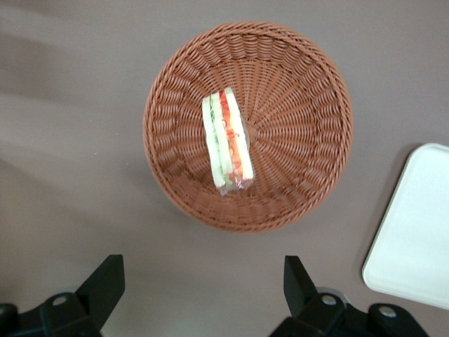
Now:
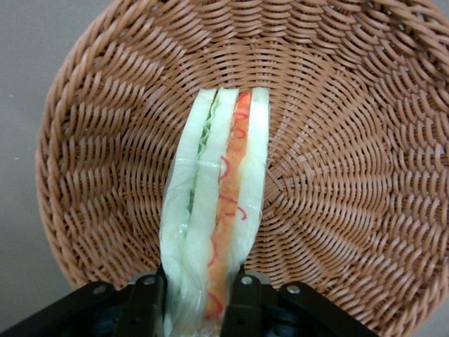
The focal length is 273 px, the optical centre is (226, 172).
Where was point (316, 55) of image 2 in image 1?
[248, 59]
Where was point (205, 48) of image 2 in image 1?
[196, 76]
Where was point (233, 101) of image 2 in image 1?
[218, 97]
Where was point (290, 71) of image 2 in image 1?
[239, 71]
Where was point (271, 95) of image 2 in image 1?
[235, 86]
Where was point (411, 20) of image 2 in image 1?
[276, 34]
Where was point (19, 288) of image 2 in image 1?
[147, 232]
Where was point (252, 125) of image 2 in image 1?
[228, 100]
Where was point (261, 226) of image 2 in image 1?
[255, 151]
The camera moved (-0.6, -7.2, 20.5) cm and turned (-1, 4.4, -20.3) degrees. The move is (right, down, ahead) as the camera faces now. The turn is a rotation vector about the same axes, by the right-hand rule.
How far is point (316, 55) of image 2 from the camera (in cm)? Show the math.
Same point in image 1: (248, 59)
Lens distortion: small
Corrected for the turn = (248, 59) rotated by (1, -4.4, 20.3) degrees = (266, 65)
Shift in x = 266 − 316 = -50 px
Pixels from centre = 266 − 226 = 40 px
Depth = (focal length × move right − pixels from centre × move ahead) ÷ shift = (273 × (-0.6) − 40 × 20.5) ÷ (-50) = (-163.8 − 820) ÷ (-50) = -983.8 ÷ (-50) = 19.7 cm
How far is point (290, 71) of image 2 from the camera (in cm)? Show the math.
Same point in image 1: (239, 71)
Lens distortion: small
Corrected for the turn = (239, 71) rotated by (1, -4.4, 20.3) degrees = (254, 73)
Shift in x = 254 − 290 = -36 px
Pixels from centre = 254 − 226 = 28 px
Depth = (focal length × move right − pixels from centre × move ahead) ÷ shift = (273 × (-0.6) − 28 × 20.5) ÷ (-36) = (-163.8 − 574) ÷ (-36) = -737.8 ÷ (-36) = 20.5 cm
